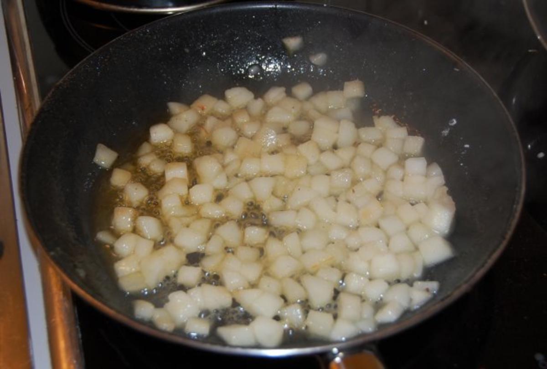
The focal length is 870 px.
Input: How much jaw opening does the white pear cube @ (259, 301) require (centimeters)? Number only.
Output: 1.4
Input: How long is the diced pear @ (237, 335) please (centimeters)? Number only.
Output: 2.1
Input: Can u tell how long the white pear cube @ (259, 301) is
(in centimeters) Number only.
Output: 2.5
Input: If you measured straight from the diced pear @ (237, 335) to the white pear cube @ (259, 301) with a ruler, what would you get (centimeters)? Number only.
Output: 2.4
